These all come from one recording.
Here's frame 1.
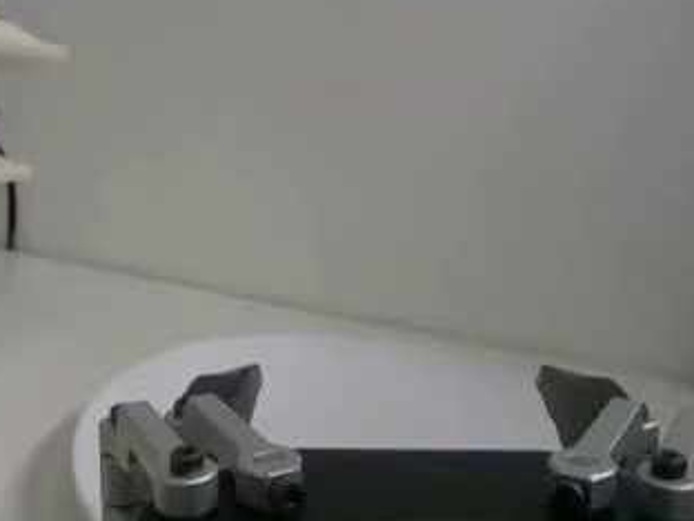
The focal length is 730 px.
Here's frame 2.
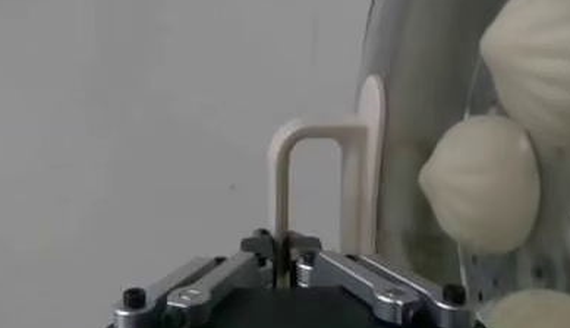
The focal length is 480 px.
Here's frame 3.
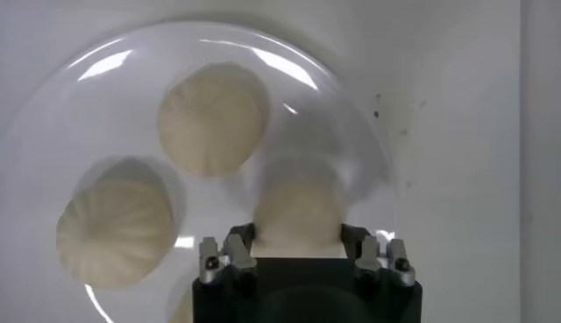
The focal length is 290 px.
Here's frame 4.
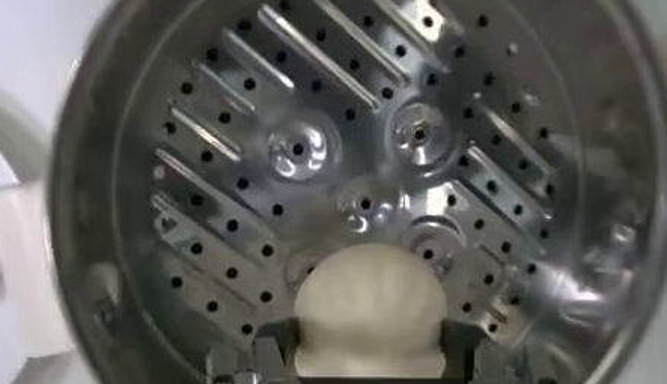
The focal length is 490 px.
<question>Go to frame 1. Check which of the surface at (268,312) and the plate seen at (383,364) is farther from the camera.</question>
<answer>The surface at (268,312).</answer>
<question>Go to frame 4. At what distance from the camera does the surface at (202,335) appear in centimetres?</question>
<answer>28.4 cm.</answer>
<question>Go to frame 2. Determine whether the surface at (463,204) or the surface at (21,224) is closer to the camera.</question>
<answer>The surface at (463,204).</answer>
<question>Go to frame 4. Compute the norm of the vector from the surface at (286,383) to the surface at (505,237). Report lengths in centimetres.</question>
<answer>20.1 cm.</answer>
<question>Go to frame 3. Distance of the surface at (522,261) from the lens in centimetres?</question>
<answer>28.7 cm.</answer>
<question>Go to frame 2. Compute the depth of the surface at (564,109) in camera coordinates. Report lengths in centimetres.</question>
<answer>19.9 cm.</answer>
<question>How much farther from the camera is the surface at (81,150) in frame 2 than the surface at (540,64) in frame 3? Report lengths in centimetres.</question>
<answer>23.9 cm.</answer>
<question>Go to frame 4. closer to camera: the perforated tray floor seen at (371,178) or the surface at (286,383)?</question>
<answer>The surface at (286,383).</answer>
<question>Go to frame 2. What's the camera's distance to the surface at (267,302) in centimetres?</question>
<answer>16.8 cm.</answer>
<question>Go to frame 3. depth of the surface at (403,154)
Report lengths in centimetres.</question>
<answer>27.3 cm.</answer>
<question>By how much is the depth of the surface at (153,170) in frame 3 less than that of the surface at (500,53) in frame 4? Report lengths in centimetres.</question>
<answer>4.6 cm.</answer>
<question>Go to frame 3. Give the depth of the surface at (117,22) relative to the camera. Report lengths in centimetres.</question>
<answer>24.3 cm.</answer>
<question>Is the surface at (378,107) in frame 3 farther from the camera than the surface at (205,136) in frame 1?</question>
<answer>No.</answer>
